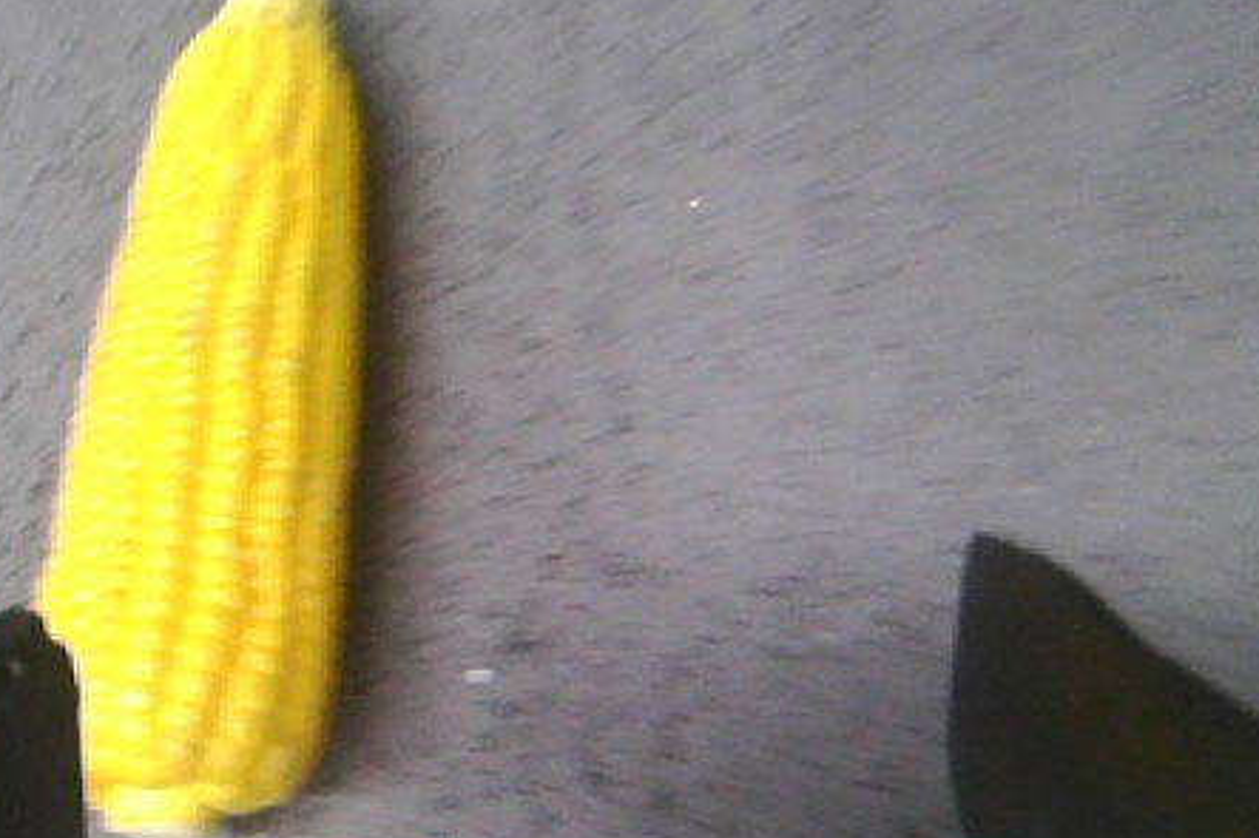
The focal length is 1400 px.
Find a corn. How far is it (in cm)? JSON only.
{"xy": [194, 578], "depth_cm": 22.7}
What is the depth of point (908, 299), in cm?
28.5
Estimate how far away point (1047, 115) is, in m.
0.301
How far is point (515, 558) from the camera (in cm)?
27.0
